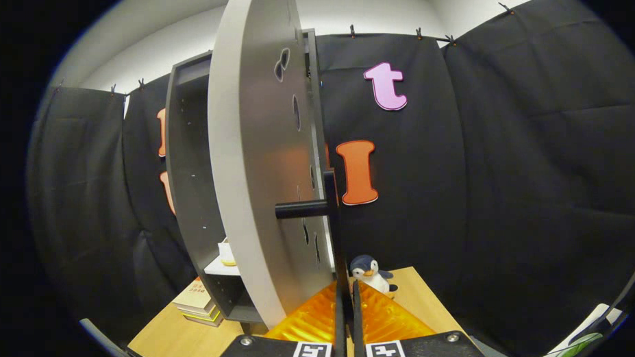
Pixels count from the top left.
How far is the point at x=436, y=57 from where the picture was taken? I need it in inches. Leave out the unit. 32.8
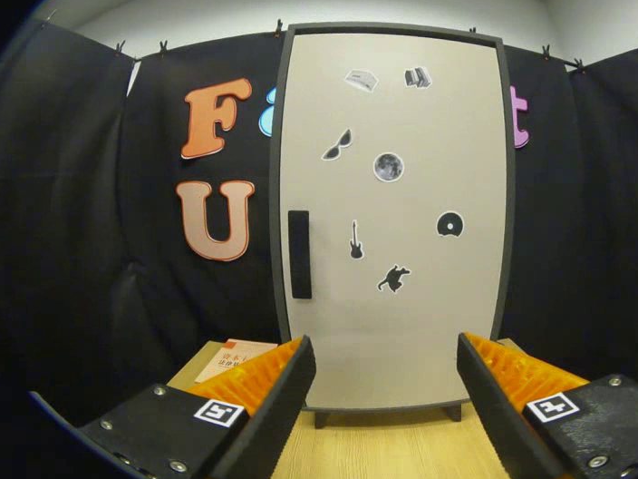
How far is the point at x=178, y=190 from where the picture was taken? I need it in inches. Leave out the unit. 40.1
